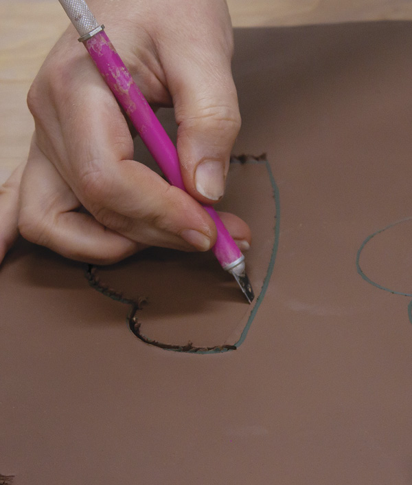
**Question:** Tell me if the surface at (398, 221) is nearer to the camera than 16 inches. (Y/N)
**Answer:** Y

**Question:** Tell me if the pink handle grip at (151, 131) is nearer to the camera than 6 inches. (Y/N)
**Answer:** N

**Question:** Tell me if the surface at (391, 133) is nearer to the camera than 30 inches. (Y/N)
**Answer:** Y

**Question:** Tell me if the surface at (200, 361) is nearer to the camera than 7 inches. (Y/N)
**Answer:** N

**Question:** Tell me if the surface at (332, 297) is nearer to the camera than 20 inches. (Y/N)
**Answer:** Y

